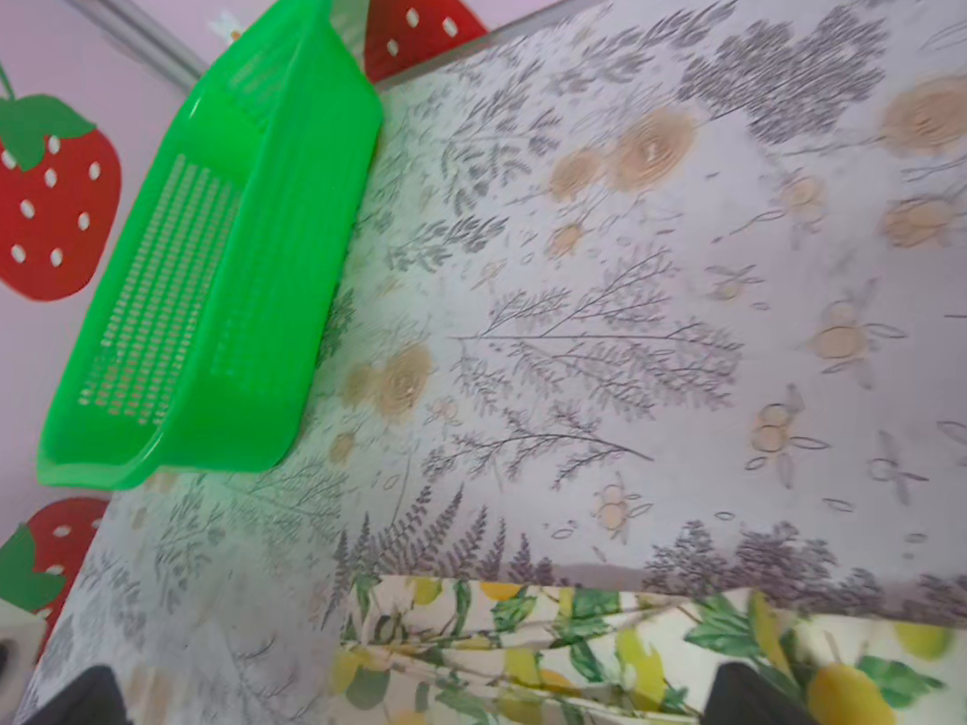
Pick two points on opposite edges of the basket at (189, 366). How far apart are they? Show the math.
Actual span ~ 30.9 cm
Edge pixels: (154, 470), (329, 20)
Span in pixels = sqrt((329 - 154)**2 + (470 - 20)**2) = 483 px
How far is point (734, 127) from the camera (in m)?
0.26
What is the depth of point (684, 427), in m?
0.23
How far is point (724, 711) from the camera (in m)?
0.09
